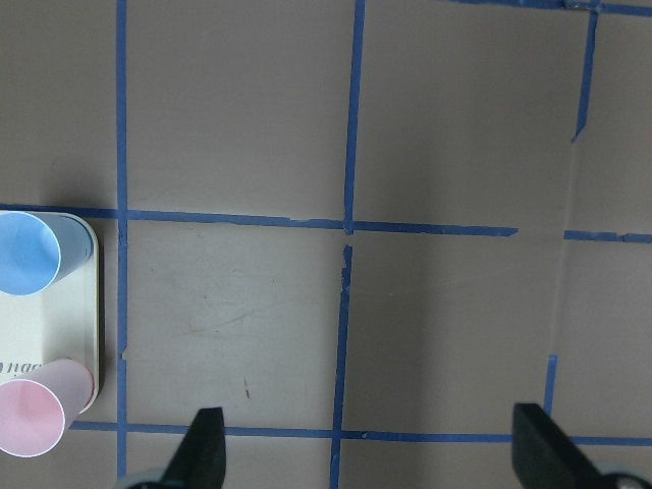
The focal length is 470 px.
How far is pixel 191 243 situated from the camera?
0.51m

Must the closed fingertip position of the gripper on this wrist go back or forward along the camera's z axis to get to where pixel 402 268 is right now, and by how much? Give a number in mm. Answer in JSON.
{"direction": "forward", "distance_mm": 359}

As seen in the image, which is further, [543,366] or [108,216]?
[543,366]

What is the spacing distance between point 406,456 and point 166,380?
11.34 inches

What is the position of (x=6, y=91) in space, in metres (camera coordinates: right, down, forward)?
(-0.332, -0.160, 0.484)

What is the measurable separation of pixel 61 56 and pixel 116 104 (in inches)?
2.81

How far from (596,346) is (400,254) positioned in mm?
251

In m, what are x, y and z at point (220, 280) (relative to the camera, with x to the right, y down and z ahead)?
(-0.118, 0.037, 0.515)

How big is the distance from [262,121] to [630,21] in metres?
0.40

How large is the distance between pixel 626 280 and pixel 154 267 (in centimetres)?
52.3

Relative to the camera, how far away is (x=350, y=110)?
497 mm

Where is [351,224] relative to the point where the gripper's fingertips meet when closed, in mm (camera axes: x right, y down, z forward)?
(13, -81, 351)

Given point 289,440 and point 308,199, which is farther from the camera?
point 289,440

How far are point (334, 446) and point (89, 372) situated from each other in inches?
11.19

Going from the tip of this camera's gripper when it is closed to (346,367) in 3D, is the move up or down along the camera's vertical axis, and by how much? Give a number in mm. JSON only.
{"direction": "down", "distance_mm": 79}

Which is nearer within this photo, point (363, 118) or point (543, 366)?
point (363, 118)

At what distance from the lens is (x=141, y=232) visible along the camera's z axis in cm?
50.6

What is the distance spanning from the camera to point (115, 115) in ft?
1.61

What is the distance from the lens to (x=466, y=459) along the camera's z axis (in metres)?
0.55

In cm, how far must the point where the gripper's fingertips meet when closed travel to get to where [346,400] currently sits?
39.4

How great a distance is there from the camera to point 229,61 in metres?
0.49

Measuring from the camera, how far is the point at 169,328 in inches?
20.47

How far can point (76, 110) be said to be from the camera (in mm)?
488

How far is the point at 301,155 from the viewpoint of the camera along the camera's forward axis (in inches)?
19.71

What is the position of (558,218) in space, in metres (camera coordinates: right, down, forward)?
(0.252, -0.031, 0.518)
